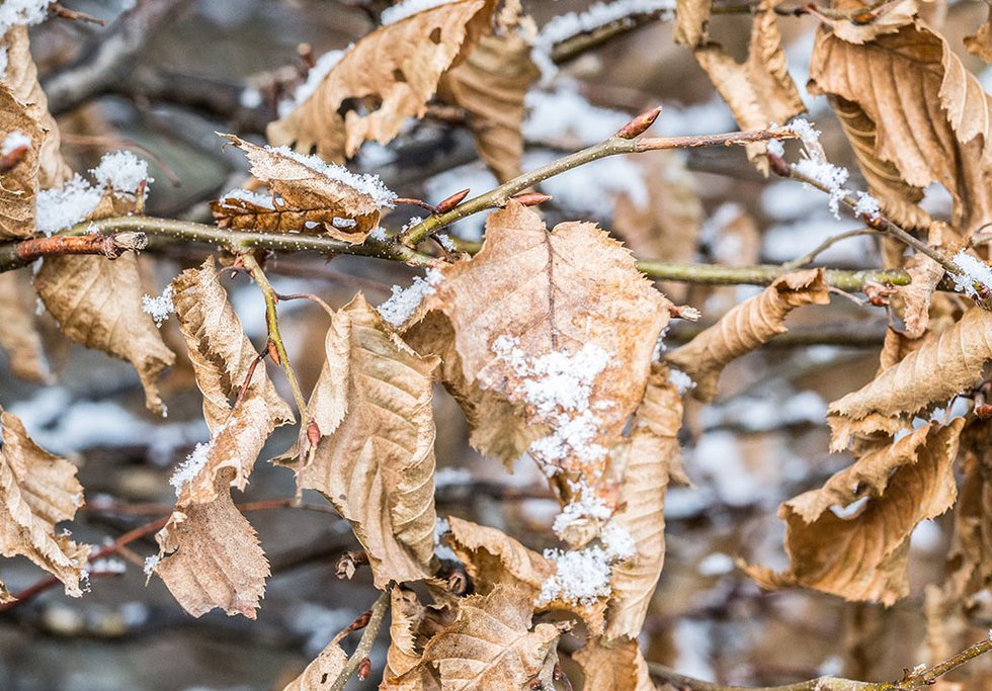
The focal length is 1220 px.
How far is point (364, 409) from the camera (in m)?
0.259
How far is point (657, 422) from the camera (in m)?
0.288
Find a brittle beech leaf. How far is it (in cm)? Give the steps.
Position in the image: (379, 443)
Endpoints: (360, 295), (397, 581)
Span in the image = sqrt((397 - 360)^2 + (581 - 295)^2) = 288 px
Physical span ≈ 6.1 cm
Depth = focal length * physical span / span in the image = 1220 * 6.1 / 288 = 25.8 cm
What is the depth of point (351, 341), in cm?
25.8
